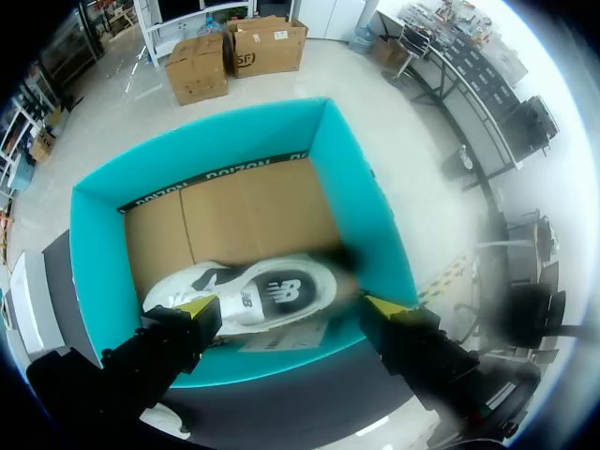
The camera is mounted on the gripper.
In the actual world, the spot at pixel (220, 262) is how far from the spot at pixel (416, 227)?
142.0 centimetres.

Which is the closer of the two, the spot at pixel (163, 106) or the spot at pixel (220, 262)?
The spot at pixel (220, 262).

camera-to-spot at pixel (416, 227) minus camera-to-spot at pixel (391, 256)?
106.8 centimetres.

How far is the spot at pixel (391, 256) located from the spot at pixel (141, 255)?
40.6 centimetres.

